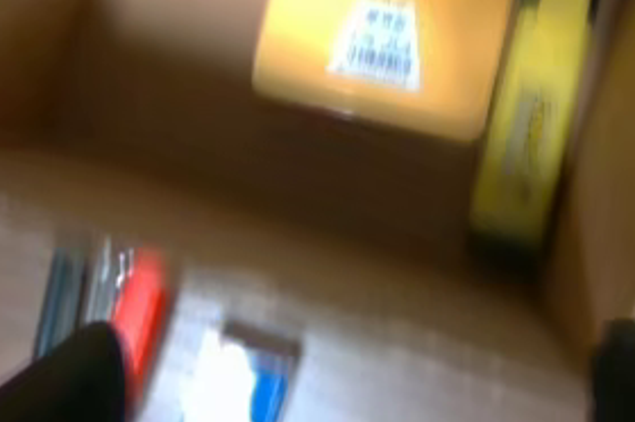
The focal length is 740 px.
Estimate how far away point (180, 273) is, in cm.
16.5
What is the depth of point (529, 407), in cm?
25.5
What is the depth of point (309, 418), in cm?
26.0
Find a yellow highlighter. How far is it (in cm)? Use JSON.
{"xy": [534, 107], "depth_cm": 24.1}
